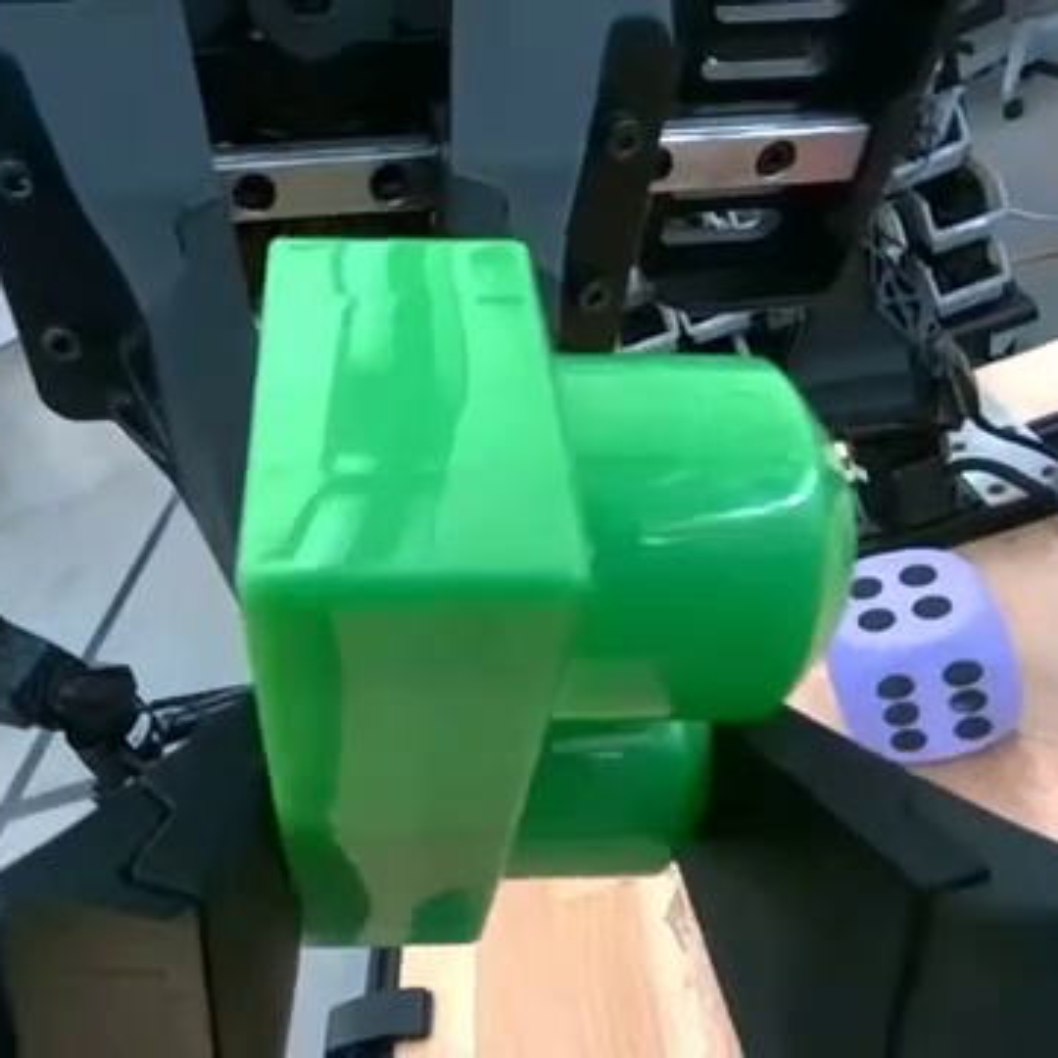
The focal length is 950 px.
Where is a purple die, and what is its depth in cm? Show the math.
Location: (921, 659)
Edge pixels: (894, 554), (945, 756)
Apparent size = √((945 − 894)² + (756 − 554)²) = 208 px
Actual size ≈ 10.2 cm
Depth = focal length × actual size / apparent size = 950 × 10.2 / 208 = 46.6 cm
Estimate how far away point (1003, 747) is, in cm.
46.4
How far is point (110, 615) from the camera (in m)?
3.09
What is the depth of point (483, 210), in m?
0.12
